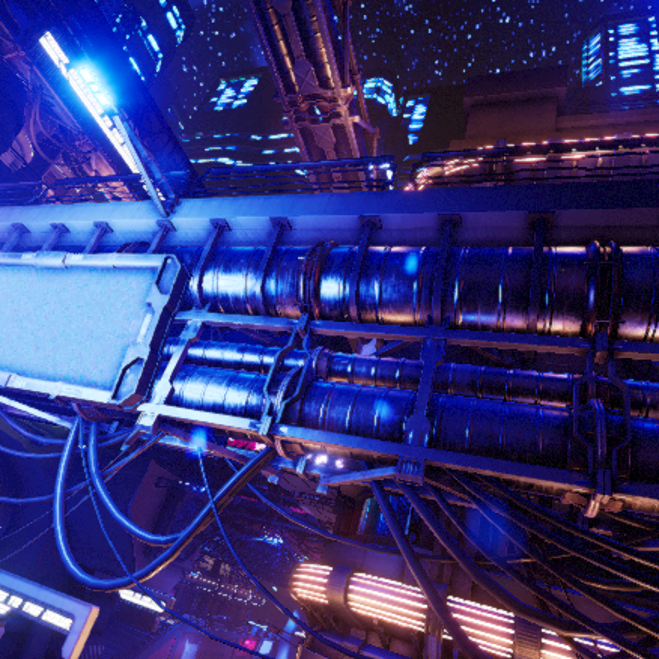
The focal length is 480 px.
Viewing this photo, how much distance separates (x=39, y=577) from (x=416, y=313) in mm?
28880

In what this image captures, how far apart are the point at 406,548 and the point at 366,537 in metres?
4.72

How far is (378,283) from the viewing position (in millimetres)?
8853

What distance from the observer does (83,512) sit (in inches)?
1074

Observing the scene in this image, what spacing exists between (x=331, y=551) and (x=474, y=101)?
63.7 ft

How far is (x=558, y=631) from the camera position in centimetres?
653

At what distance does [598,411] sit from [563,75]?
18.9m

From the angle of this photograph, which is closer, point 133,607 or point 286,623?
point 133,607

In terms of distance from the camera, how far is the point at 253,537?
38199 millimetres

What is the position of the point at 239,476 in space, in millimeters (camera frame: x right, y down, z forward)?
(-1678, 2740, 8877)

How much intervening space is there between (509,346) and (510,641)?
210 inches

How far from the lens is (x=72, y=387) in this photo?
8.88 meters

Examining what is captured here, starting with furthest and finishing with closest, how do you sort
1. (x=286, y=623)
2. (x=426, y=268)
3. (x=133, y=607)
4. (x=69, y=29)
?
(x=286, y=623)
(x=69, y=29)
(x=133, y=607)
(x=426, y=268)

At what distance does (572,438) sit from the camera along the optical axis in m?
6.94

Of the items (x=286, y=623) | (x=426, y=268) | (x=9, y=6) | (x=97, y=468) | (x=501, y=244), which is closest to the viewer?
(x=426, y=268)

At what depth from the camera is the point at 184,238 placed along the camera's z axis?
11.7 metres

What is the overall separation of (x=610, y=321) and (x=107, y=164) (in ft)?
162

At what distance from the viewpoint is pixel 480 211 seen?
28.2ft

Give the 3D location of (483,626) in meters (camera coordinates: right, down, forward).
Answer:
(2.82, 5.46, 8.76)

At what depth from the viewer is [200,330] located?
10020mm

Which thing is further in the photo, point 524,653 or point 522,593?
point 522,593

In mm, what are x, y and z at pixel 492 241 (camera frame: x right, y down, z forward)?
(3071, -1653, 9197)

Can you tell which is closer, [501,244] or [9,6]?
[501,244]
